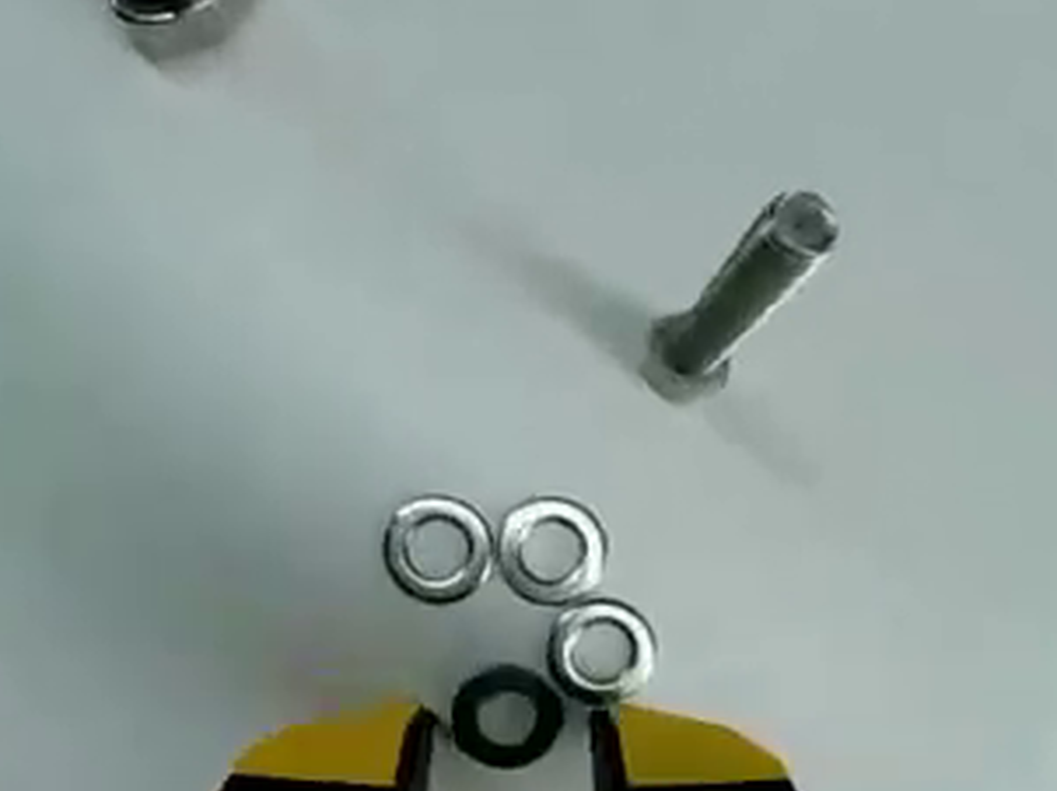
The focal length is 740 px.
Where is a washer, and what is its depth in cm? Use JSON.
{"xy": [544, 512], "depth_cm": 13.2}
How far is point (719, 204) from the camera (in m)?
0.147
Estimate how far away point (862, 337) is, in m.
0.140
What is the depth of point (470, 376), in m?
0.139
